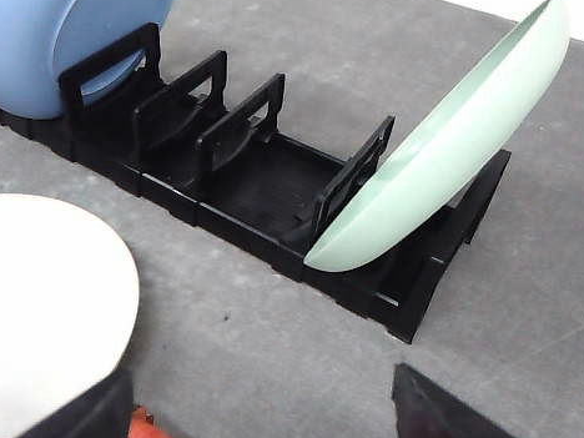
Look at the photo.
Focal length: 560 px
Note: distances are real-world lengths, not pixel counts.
Straight-line distance, pixel [570, 429] to pixel [256, 33]: 48.0 cm.
Straight-line distance, pixel [209, 146] to pixel [548, 50]: 20.6 cm.
Straight-line distance, pixel [56, 136] to pixel [389, 18]: 40.4 cm.
The distance from the camera to pixel [209, 146] comes out to 37.8 cm.
As for pixel [56, 136] and pixel [389, 18], the farther away is pixel [389, 18].
